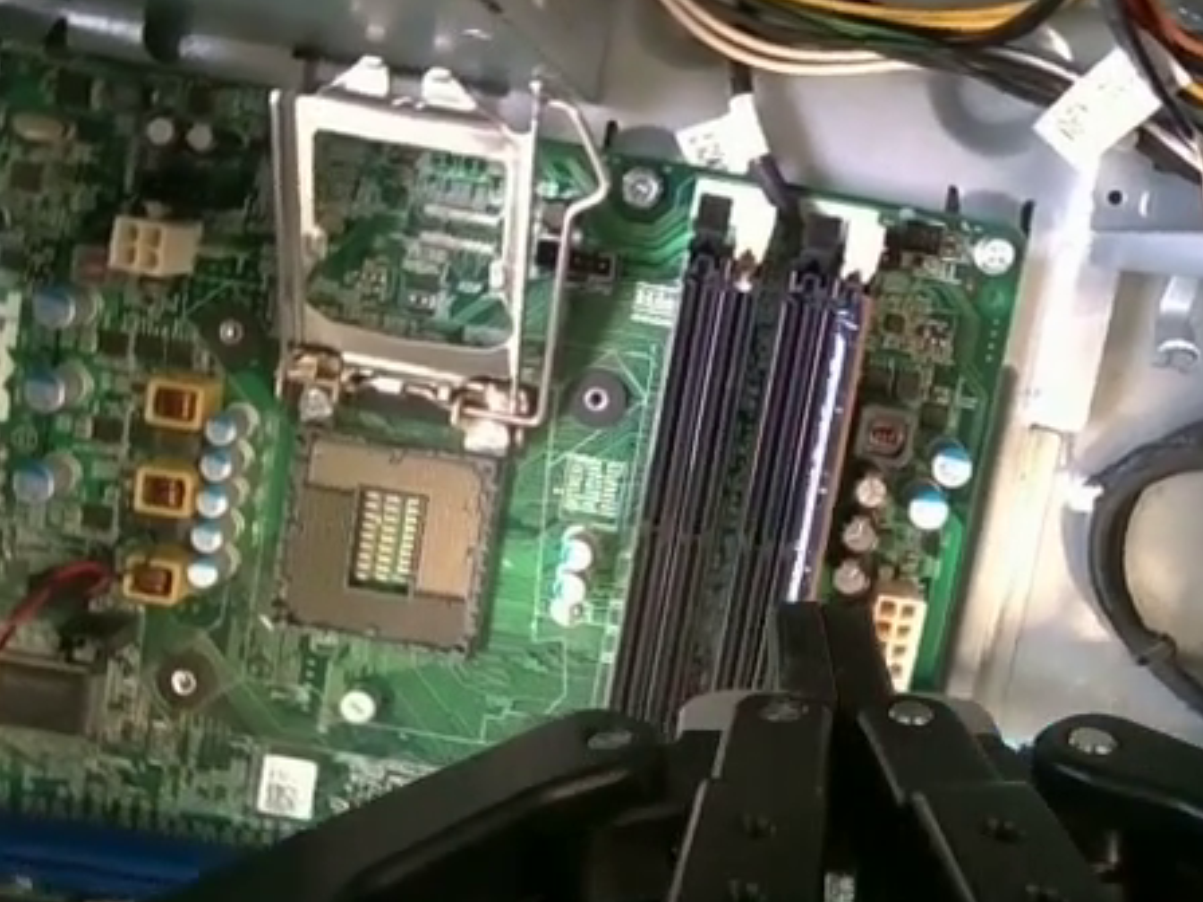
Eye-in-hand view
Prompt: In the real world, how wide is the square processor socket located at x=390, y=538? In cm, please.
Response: Looks like 4.1 centimeters.

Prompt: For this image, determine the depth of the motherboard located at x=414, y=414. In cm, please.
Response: Maybe 21.6 centimeters.

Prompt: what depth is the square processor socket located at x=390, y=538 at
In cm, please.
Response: It's roughly 21.9 centimeters from the lens.

